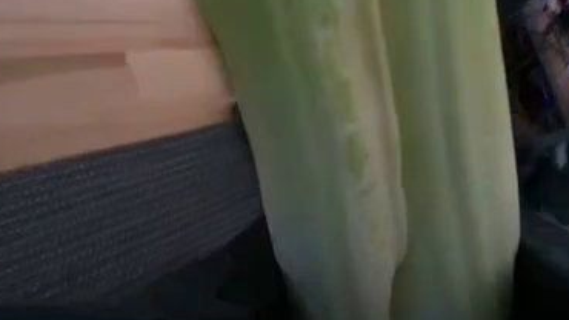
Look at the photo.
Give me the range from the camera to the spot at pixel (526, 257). 7.3 centimetres.
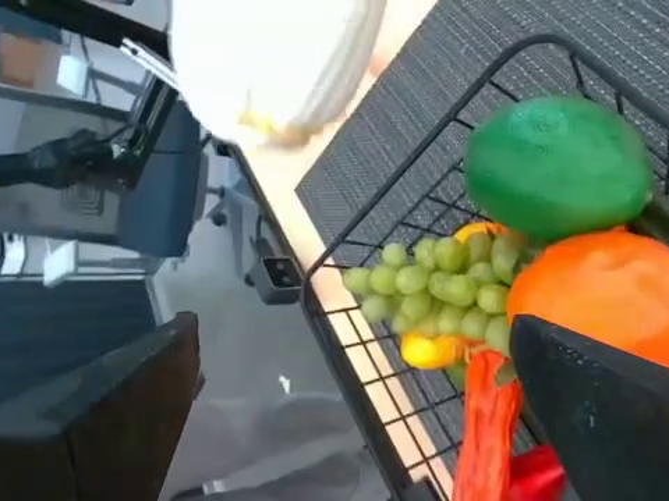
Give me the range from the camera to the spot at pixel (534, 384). 9.9 centimetres.
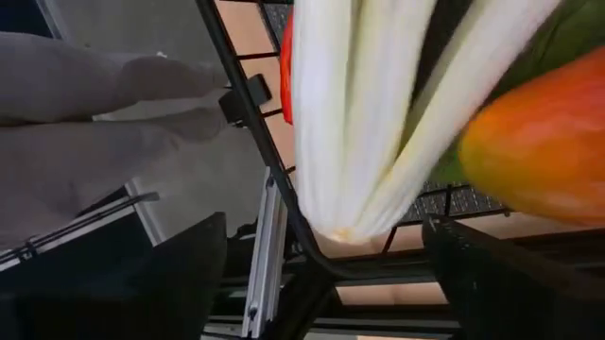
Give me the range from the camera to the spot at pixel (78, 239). 160.6 centimetres.
